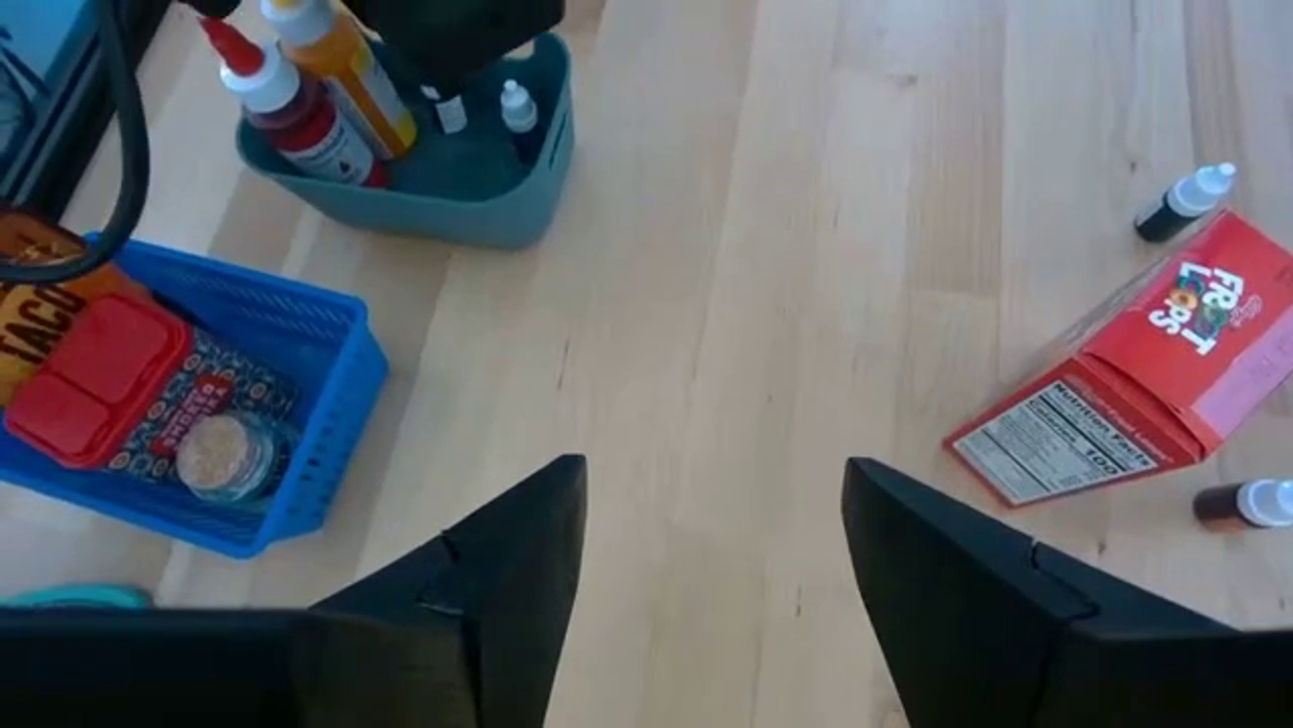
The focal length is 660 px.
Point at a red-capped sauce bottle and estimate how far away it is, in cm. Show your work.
Position in the image: (289, 110)
Edges: (263, 133), (315, 80)
Size in pixels = sqrt((315 - 263)^2 + (133 - 80)^2) = 74 px
True size: about 3.4 cm
Depth = focal length * true size / size in pixels = 660 * 3.4 / 74 = 30.3 cm
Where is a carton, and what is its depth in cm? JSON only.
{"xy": [1160, 371], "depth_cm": 18.1}
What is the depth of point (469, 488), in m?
0.310
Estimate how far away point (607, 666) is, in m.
0.281
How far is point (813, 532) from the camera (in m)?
0.292
